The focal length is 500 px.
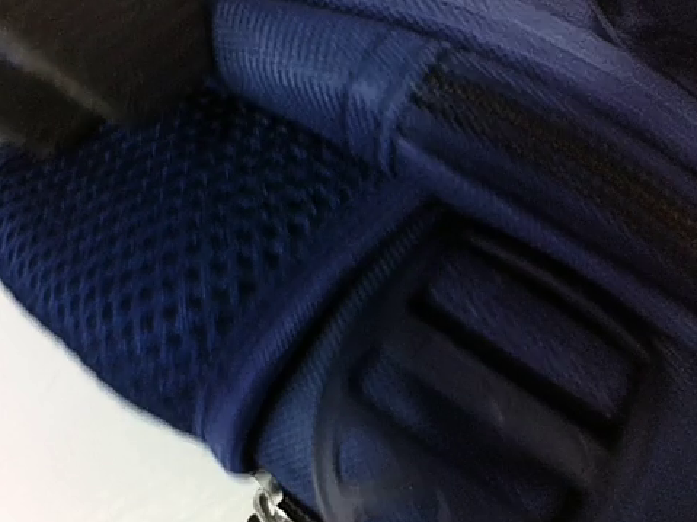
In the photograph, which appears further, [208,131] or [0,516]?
[0,516]

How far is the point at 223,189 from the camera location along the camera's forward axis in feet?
0.235

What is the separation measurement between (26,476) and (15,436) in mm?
14

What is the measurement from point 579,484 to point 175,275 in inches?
2.34

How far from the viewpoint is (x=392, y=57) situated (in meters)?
0.059

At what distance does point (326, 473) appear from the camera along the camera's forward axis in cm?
6.0

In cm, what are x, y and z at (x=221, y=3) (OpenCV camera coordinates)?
(-1.8, -3.9, 6.6)

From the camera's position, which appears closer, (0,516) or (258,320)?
(258,320)

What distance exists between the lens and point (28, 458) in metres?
0.116

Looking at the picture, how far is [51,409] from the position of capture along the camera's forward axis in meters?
0.124

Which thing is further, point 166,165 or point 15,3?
point 166,165

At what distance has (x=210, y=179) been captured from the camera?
0.073 meters

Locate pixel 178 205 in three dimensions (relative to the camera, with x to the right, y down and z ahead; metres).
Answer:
(-0.025, -0.008, 0.071)

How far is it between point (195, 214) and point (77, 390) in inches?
3.55

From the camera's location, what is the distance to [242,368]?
0.062 metres

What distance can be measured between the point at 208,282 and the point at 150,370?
0.049 feet

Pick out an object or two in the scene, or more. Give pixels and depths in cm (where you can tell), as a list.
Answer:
- small silver zip ring [269,505]
- blue mesh panel [137,265]
- black strap [37,32]: 4.4 cm

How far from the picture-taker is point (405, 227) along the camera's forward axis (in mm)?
65
